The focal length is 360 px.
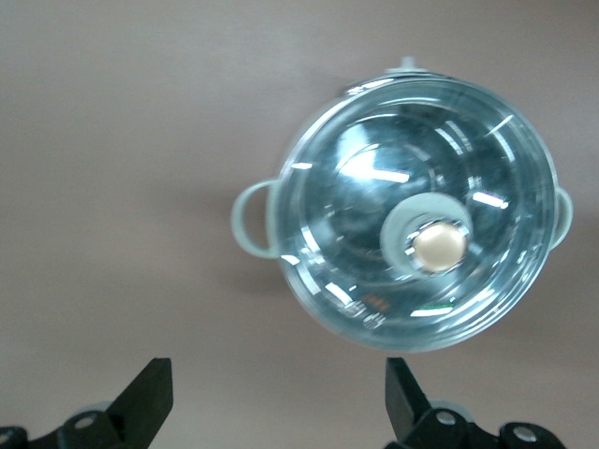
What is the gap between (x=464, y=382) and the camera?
51.1cm

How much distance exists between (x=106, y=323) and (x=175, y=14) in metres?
0.381

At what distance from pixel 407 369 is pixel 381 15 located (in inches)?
15.11

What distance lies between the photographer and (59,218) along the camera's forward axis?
0.432 meters

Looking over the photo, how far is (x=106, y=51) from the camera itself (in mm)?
388

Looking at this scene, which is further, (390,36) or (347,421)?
(347,421)

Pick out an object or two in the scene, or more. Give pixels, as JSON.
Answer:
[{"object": "glass lid", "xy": [418, 210]}]

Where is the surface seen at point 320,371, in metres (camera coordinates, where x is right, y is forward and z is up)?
(0.025, 0.499, -0.198)

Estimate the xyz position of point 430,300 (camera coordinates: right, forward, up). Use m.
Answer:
(0.126, 0.355, -0.071)

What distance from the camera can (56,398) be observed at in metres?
0.494

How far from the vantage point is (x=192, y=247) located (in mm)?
448

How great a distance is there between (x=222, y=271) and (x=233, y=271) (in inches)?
0.56

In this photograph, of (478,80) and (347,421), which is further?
(347,421)

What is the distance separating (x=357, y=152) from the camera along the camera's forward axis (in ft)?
1.197

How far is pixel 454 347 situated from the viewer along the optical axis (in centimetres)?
49.7

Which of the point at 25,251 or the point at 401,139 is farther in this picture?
the point at 25,251

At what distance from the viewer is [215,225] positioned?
44.2 cm

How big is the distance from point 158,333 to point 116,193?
189 mm
